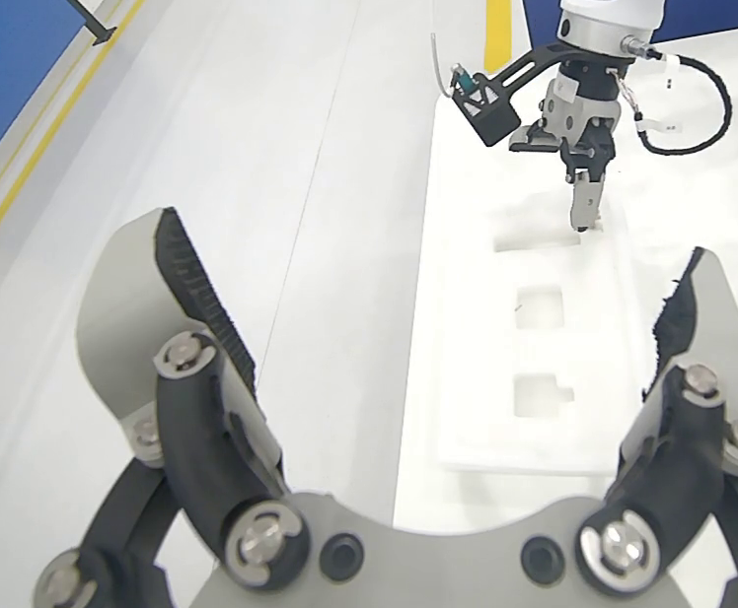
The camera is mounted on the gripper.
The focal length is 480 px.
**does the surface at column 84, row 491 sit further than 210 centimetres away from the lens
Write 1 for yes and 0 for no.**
0

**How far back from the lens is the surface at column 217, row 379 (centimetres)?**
About 9.0 centimetres from the camera.

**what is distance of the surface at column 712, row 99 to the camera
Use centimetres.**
Somewhere near 51.6 centimetres.

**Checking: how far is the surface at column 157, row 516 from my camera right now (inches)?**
Approximately 3.6 inches.

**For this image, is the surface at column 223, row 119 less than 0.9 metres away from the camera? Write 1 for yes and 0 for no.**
0

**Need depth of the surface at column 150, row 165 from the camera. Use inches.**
Its depth is about 84.6 inches.

